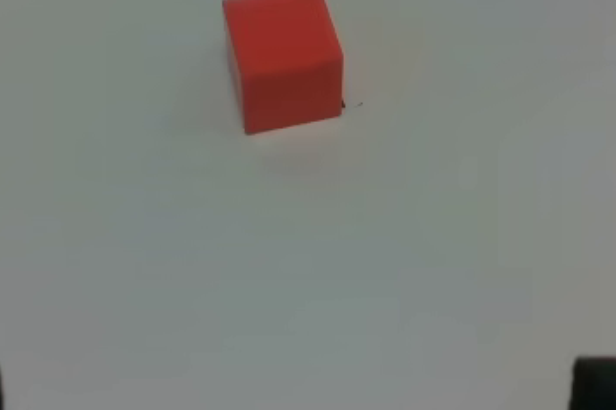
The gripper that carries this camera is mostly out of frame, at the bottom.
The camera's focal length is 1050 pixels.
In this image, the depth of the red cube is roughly 15.9 inches.
